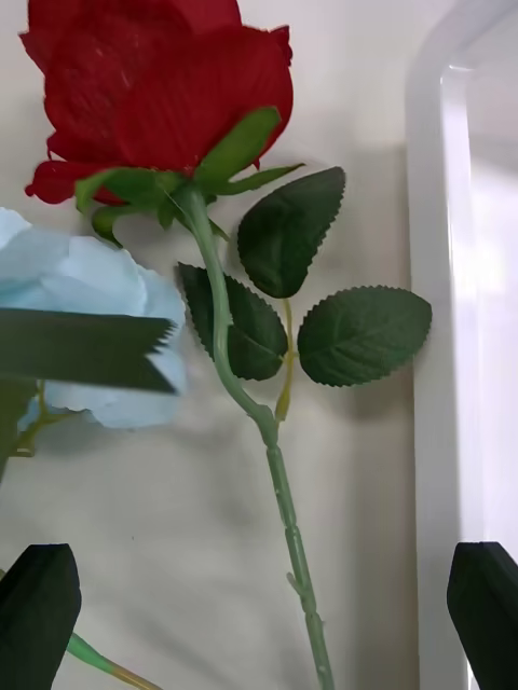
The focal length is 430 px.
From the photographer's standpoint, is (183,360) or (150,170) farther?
(183,360)

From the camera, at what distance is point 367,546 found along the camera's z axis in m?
0.174

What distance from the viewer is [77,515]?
0.491 ft

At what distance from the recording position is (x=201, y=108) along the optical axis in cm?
11.7

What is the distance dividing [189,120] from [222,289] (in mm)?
51

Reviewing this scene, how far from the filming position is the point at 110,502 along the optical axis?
0.501 ft

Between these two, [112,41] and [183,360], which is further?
[183,360]

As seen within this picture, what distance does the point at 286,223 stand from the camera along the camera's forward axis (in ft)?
0.511

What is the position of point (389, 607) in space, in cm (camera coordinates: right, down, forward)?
(5.6, 10.9, 17.4)

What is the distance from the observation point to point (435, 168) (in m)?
0.158

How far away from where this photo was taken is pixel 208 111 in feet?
0.388

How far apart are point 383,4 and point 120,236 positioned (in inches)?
6.74

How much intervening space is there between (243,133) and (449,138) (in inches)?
3.27

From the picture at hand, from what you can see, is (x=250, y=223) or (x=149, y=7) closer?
(x=149, y=7)

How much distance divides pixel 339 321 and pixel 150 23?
101 millimetres

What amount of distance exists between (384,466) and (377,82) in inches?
6.90

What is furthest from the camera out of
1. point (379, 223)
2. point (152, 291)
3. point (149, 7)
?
point (379, 223)

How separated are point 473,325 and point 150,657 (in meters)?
0.166

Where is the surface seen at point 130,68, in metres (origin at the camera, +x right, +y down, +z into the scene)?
(-0.033, -0.074, 0.111)

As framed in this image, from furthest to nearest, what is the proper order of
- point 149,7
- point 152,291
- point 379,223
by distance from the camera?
1. point 379,223
2. point 152,291
3. point 149,7

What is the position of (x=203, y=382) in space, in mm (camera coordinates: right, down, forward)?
(-19, 14, 165)

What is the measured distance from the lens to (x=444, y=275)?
152mm

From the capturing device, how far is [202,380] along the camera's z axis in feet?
0.540
